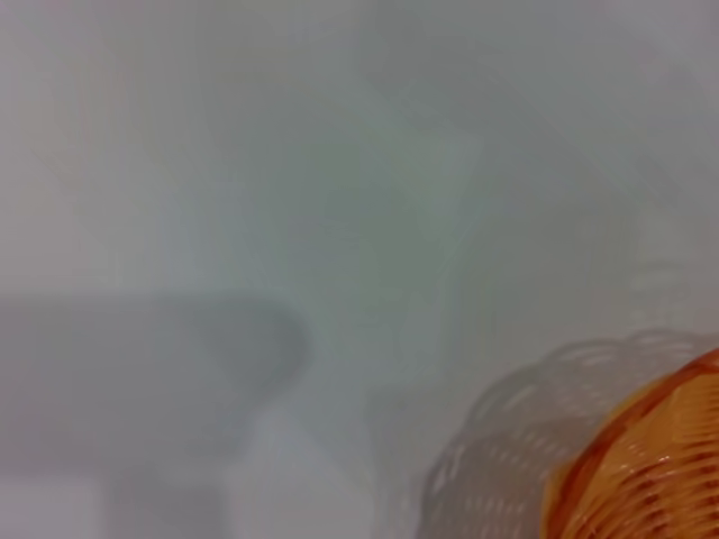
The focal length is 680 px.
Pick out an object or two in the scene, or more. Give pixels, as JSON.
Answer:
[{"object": "basket", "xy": [652, 473]}]

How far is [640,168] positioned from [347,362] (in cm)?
13.7

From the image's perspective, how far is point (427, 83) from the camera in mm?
253

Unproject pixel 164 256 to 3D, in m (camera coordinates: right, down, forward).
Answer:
(-0.059, -0.005, 0.216)

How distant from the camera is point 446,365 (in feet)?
0.733

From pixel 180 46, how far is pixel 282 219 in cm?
7.1

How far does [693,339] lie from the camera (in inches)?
9.61

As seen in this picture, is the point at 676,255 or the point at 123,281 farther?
the point at 676,255

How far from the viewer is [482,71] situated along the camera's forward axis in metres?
0.260

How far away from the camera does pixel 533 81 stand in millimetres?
263

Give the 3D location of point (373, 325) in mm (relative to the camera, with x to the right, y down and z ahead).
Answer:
(7, 17, 223)

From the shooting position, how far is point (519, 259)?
0.787 ft

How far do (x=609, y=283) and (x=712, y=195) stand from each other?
60mm

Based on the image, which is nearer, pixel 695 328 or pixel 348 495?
pixel 348 495

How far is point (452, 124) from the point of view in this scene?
25.1 cm

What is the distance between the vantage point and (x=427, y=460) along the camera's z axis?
8.39 inches
